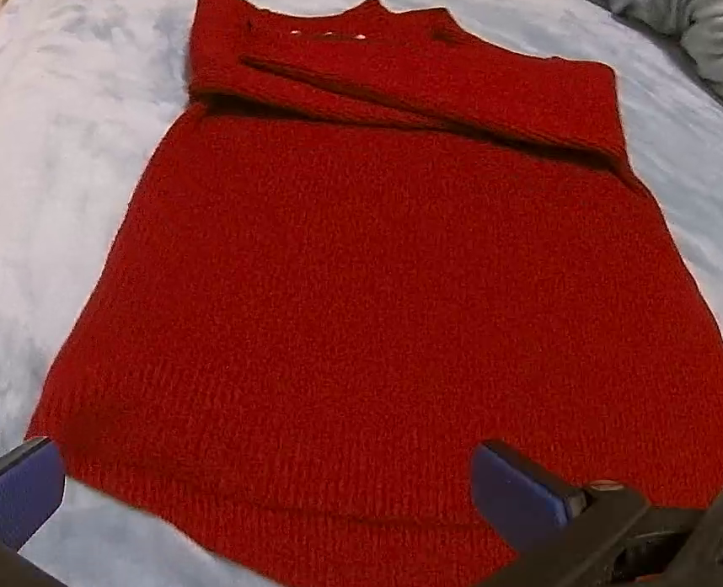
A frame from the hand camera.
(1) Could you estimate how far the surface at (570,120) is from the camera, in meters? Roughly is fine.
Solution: 0.62 m.
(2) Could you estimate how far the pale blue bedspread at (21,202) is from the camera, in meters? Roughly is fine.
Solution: 0.46 m.
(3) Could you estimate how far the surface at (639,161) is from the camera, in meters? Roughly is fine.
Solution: 0.67 m.
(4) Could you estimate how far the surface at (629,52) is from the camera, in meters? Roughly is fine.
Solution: 0.86 m.
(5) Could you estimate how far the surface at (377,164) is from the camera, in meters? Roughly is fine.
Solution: 0.55 m.
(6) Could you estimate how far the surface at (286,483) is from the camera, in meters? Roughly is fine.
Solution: 0.35 m.
